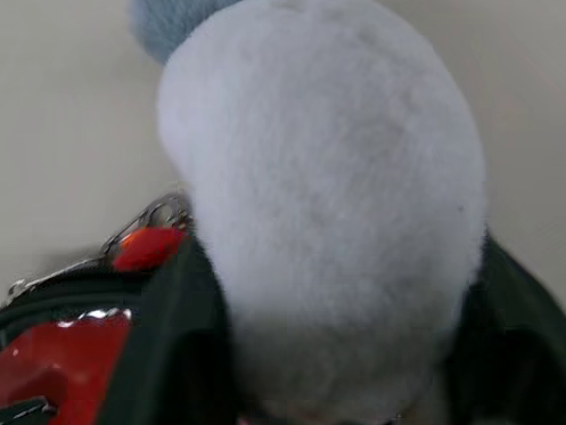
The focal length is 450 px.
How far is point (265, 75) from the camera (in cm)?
6.3
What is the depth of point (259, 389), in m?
0.064
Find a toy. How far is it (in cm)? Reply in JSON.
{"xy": [321, 139], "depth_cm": 5.9}
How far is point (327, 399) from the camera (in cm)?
6.2
